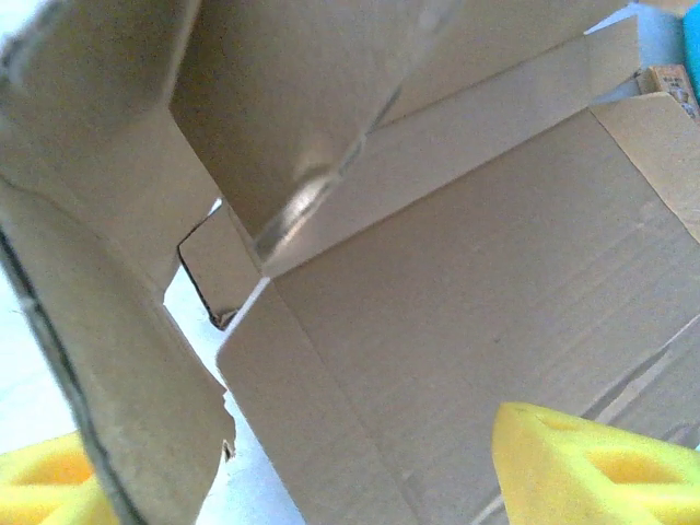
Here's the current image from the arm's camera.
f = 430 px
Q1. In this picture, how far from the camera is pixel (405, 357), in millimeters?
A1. 245

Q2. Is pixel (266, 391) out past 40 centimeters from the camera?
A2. no

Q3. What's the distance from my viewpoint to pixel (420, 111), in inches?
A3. 11

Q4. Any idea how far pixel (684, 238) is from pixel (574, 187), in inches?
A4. 3

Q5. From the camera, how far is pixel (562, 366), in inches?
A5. 10

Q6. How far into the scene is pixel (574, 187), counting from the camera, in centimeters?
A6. 29

